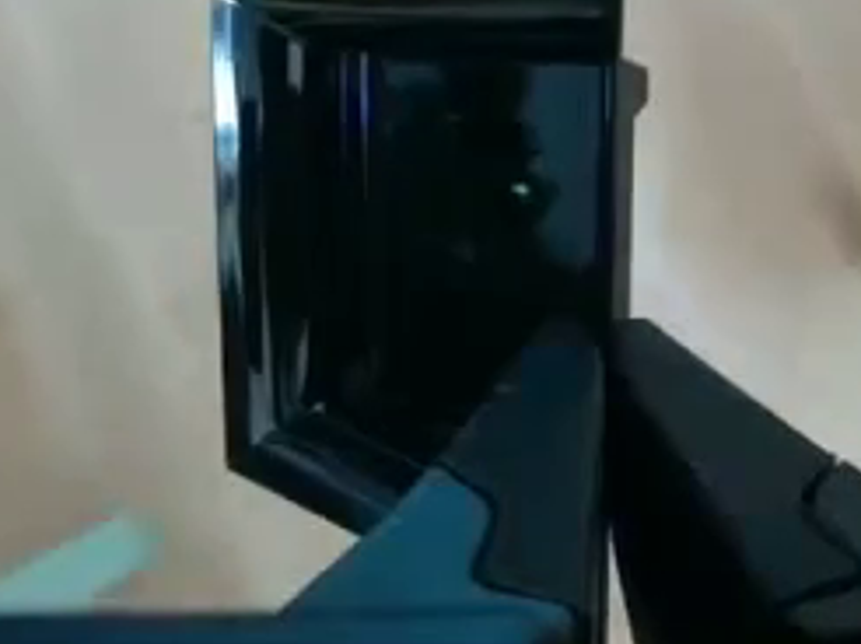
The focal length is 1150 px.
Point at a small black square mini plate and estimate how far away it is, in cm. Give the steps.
Pixel: (418, 89)
Opposite edges: (219, 253), (622, 244)
Apparent size = √((622 - 219)² + (253 - 244)²) = 403 px
True size ≈ 4.7 cm
Depth = focal length · true size / apparent size = 1150 · 4.7 / 403 = 13.4 cm
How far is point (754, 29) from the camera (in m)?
0.244
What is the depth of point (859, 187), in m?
0.238
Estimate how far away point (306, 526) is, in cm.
29.1
